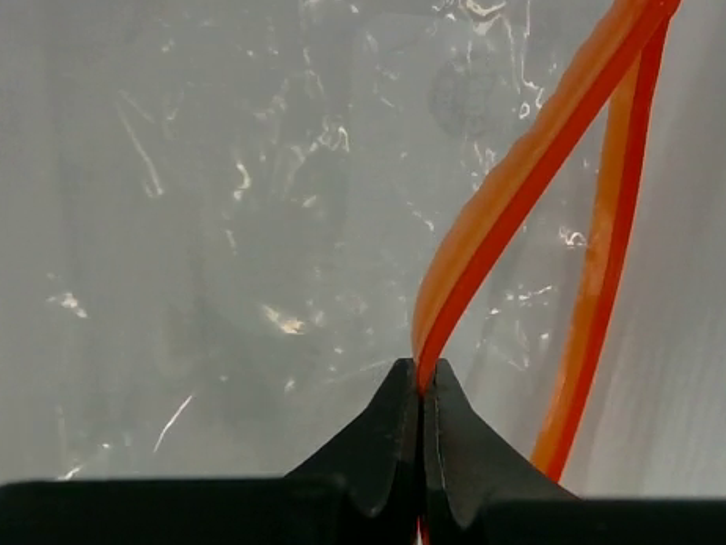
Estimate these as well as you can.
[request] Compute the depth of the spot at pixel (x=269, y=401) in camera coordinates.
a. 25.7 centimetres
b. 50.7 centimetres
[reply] a. 25.7 centimetres
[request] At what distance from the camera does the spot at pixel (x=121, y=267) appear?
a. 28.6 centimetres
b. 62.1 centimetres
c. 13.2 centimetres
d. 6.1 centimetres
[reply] a. 28.6 centimetres
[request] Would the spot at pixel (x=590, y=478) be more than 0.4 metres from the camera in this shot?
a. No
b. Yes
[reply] a. No
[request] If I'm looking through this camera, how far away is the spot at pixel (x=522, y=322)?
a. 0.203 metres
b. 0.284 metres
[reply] a. 0.203 metres
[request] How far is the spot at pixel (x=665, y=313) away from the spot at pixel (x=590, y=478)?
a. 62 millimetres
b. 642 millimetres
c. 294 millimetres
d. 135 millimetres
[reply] a. 62 millimetres
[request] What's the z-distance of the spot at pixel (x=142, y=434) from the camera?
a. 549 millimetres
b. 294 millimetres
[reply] b. 294 millimetres
